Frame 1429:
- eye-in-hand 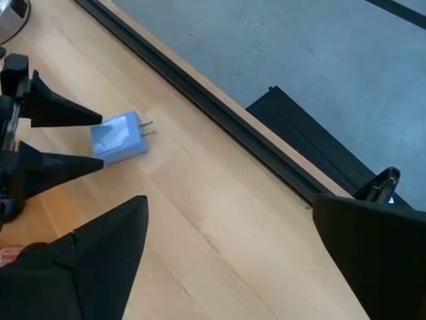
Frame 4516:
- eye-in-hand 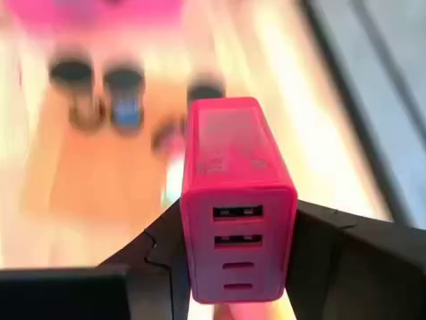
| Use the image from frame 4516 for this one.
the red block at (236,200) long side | 0.070 metres |
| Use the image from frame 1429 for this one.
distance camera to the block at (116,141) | 0.323 metres |
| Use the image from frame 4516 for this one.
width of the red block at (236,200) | 0.029 metres |
